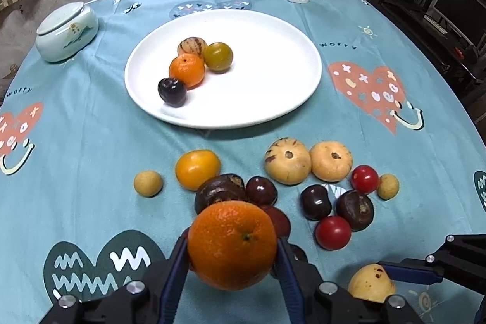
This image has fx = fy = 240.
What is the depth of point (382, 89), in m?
0.297
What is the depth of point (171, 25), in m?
0.310
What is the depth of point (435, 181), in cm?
23.7
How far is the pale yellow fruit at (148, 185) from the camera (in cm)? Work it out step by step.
True span ~ 2.5 cm
Edges: (148, 170), (148, 197)
Apparent span = 197 - 170 = 27 px
Distance = focal length * true span / apparent span = 240 * 2.5 / 27 = 22.2 cm
